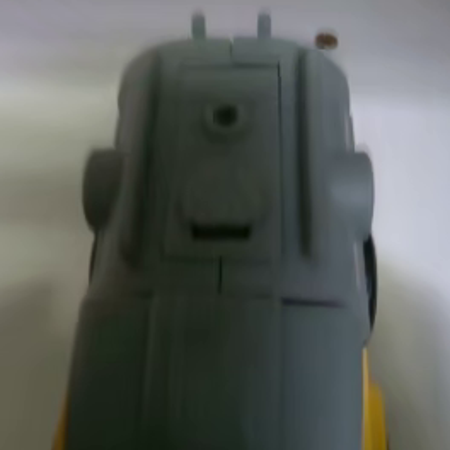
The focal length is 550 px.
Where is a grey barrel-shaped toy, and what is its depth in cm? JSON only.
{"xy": [212, 413], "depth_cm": 6.6}
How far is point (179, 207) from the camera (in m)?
0.080
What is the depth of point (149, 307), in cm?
7.3
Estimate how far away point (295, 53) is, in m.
0.097
